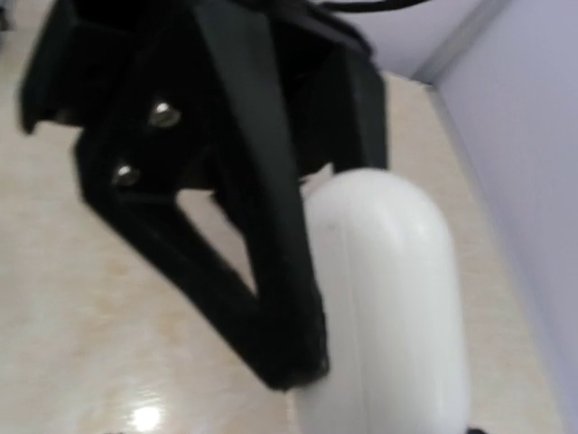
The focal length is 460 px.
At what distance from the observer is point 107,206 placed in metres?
0.110

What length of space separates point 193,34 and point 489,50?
2.693 ft

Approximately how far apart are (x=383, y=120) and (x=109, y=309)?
31.2cm

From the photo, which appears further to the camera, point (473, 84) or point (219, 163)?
point (473, 84)

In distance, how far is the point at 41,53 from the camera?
0.332 ft

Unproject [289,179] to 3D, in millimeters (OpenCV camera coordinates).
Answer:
(1, -7, 87)

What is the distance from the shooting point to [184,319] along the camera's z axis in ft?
1.274

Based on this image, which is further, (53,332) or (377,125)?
(53,332)

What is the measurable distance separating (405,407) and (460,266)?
571mm

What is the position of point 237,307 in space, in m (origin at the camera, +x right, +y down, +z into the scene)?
(-0.010, 0.019, 0.096)

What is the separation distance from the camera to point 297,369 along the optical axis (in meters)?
0.086

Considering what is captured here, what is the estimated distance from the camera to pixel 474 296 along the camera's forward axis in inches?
23.11

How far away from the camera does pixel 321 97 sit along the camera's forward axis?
4.72 inches

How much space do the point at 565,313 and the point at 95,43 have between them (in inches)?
27.96

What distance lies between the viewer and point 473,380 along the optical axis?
0.510m

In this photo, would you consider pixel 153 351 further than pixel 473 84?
No

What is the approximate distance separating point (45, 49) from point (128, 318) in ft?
0.988

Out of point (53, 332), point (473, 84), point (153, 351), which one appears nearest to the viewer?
point (53, 332)

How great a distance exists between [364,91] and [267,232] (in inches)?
2.12

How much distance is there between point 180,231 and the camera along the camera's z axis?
10.9 cm

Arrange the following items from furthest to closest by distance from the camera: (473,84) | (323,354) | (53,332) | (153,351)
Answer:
(473,84)
(153,351)
(53,332)
(323,354)

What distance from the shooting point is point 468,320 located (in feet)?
1.827

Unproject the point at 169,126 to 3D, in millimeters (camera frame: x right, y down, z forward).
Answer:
(-25, -20, 99)
